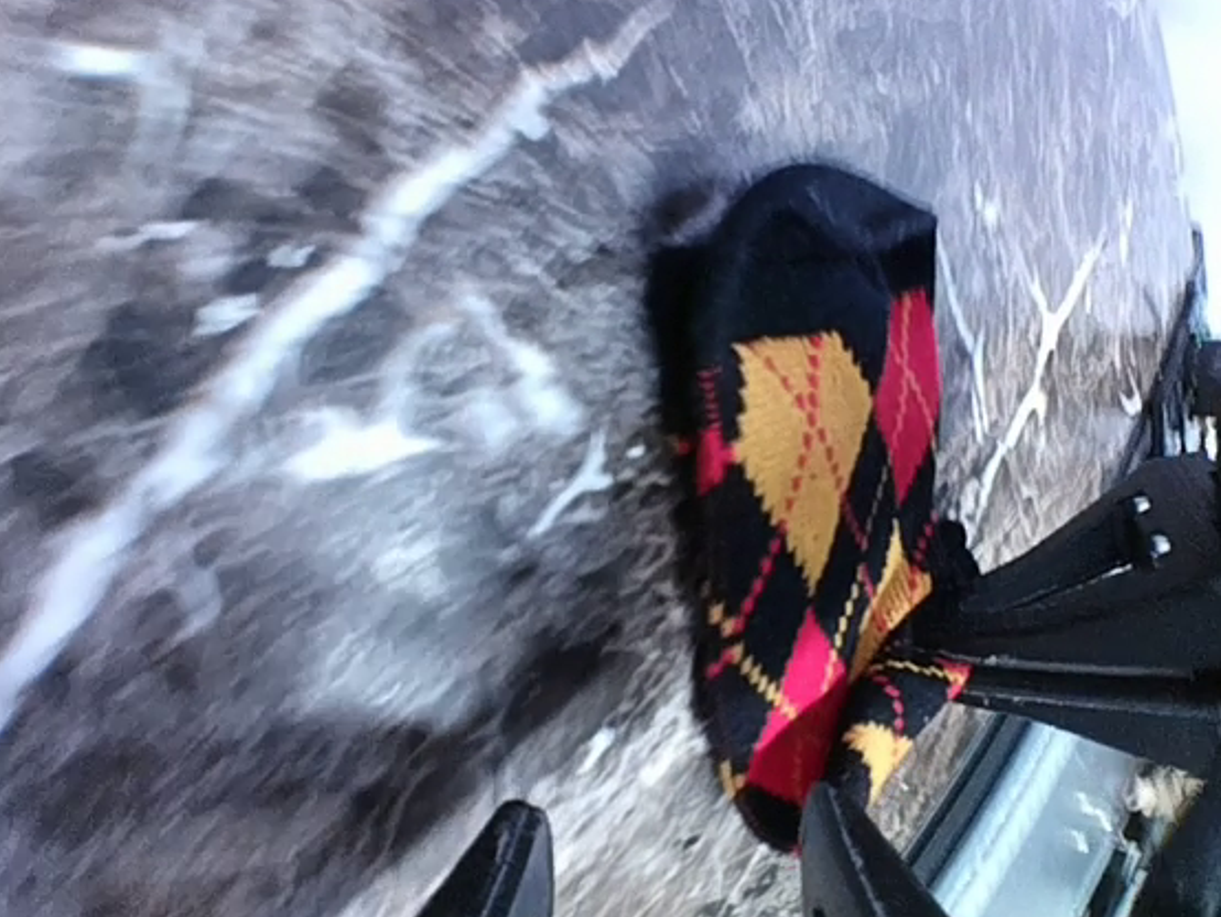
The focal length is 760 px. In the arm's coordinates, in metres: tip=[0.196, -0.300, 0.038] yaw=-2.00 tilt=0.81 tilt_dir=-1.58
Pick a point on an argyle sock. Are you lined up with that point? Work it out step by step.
Argyle sock: pixel (794, 320)
Spot straight below the gripper: (544, 744)
Gap right in the picture ≈ 0.044 m
Gap up in the picture ≈ 0.065 m
Picture right, in the arm's axes = (cos(yaw), sin(yaw)) = (cos(-2.00), sin(-2.00)) = (-0.416, -0.909)
Picture up, in the arm's axes = (-sin(yaw), cos(yaw)) = (0.909, -0.416)
Move = gap right · picture right + gap up · picture up = 0.044 · (-0.416, -0.909) + 0.065 · (0.909, -0.416) = (0.041, -0.067) m
New position = tip + move = (0.196, -0.300) + (0.041, -0.067) = (0.237, -0.367) m
Distance to move = √(0.041² + (-0.067)²) = 0.079 m
Lined up (within 0.02 m)? 0.079 ≥ 0.02, so no
